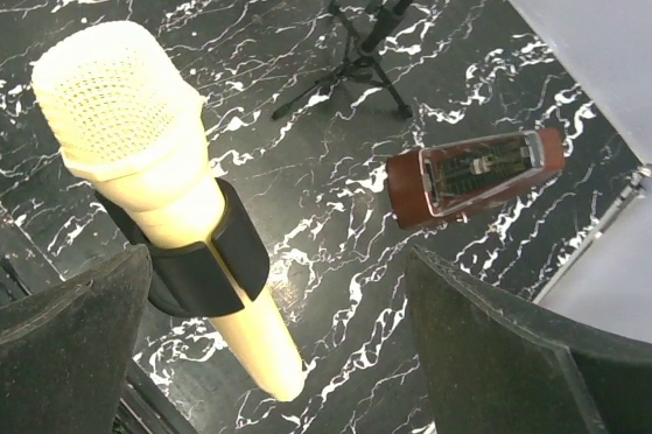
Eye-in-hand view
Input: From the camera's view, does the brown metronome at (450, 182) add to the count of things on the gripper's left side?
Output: no
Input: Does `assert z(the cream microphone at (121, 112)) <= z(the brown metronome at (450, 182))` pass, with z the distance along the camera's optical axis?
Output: yes
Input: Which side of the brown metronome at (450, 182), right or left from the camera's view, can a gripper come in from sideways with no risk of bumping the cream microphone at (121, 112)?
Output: right
